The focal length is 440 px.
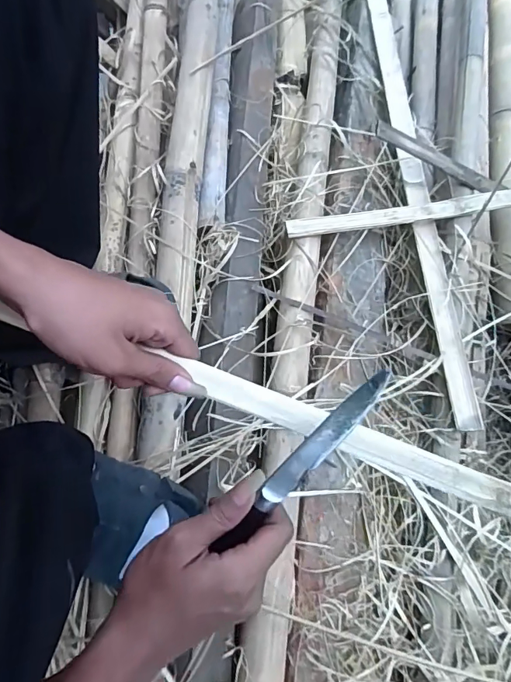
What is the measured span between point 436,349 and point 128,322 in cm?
48.7

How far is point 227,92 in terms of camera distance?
69.6 cm

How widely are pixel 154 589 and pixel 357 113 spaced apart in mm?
752

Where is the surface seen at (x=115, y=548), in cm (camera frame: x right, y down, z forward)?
(-14.2, 20.5, 46.9)

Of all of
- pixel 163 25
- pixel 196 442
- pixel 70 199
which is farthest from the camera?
pixel 163 25

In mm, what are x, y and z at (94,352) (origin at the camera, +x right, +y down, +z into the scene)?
(-98, 5, 266)

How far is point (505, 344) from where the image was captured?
0.824 meters

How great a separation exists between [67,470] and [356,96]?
28.96 inches

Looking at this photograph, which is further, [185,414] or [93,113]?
[185,414]

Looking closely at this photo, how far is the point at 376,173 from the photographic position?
700 mm

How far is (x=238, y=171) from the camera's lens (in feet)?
2.080

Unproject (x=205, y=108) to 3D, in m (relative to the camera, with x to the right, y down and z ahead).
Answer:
(-0.076, -0.352, 0.620)

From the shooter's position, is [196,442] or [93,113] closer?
[93,113]

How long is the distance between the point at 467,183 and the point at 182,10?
22.60 inches

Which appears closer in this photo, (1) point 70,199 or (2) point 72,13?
(2) point 72,13

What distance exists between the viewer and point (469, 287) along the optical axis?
0.634m

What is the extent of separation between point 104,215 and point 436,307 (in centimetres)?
49.6

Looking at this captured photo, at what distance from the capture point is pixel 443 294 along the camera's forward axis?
0.627m

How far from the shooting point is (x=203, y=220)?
60.9 centimetres

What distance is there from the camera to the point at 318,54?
0.731m

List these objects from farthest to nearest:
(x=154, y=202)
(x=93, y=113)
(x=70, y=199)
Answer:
(x=154, y=202) → (x=70, y=199) → (x=93, y=113)

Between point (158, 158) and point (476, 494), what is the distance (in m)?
0.567

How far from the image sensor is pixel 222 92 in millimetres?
676
